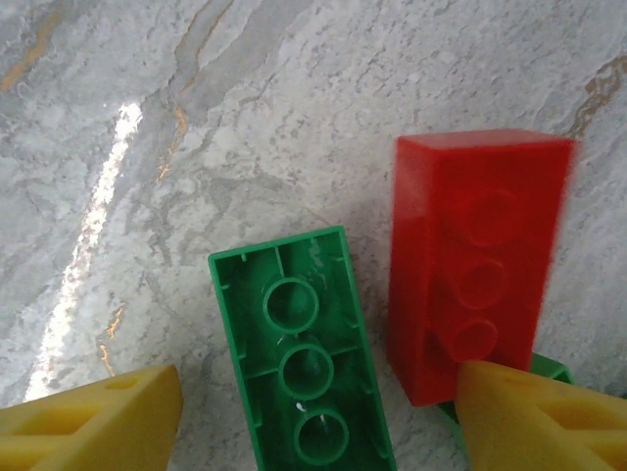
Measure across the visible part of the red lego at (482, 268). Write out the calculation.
True size ≈ 3.8 cm
Endpoints: (391, 264), (547, 271)
Size in the image = √((547 − 391)² + (271 − 264)²) = 156 px
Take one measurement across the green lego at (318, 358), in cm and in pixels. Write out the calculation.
True size ≈ 3.1 cm
Endpoints: (237, 377), (368, 347)
Size in the image = √((368 − 237)² + (377 − 347)²) = 134 px
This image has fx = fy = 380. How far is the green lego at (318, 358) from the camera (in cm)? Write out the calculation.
Distance from the camera = focal length × true size / size in the image = 380 × 3.1 / 134 = 8.8 cm
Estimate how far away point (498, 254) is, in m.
0.09
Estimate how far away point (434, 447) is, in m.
0.12
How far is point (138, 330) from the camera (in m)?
0.10
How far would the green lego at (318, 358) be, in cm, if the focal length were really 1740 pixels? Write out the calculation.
Distance from the camera = focal length × true size / size in the image = 1740 × 3.1 / 134 = 40.3 cm
